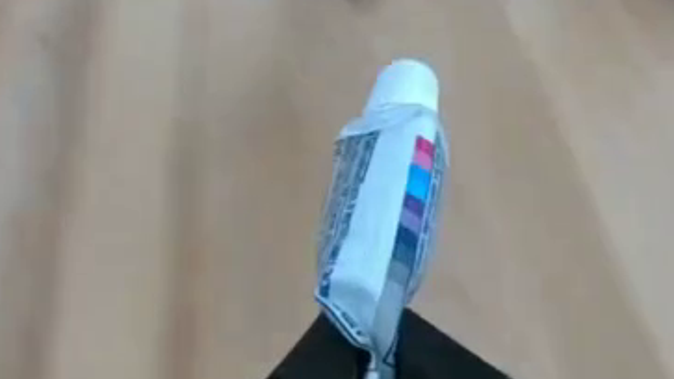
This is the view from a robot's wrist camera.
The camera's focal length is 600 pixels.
**Question:** Judge whether the spot at pixel x=543, y=307 lies more than 150 mm away from the camera. Reply YES or NO.
**Answer:** YES.

**Question:** Check whether the white tube at x=381, y=207 lies at a greater depth than the spot at pixel x=262, y=116. Reply YES or NO.
**Answer:** NO.

**Question:** What is the distance between the camera and the spot at pixel x=596, y=318, in mm? No need to be exact.
**Answer:** 252 mm.

**Question:** Find the depth of the spot at pixel x=392, y=236. Give it in mm. No need to be exact.
**Answer:** 98 mm.

**Question:** How far back from the lens is the spot at pixel x=132, y=255, in mm? No need to be exact.
**Answer:** 213 mm.

**Question:** If I'm looking through this camera, how far away is the spot at pixel x=106, y=101, in mm? No need to be exact.
**Answer:** 257 mm.

**Question:** Find the distance between the spot at pixel x=543, y=240 and the camera. Give it in mm. No need to be exact.
**Answer:** 272 mm.

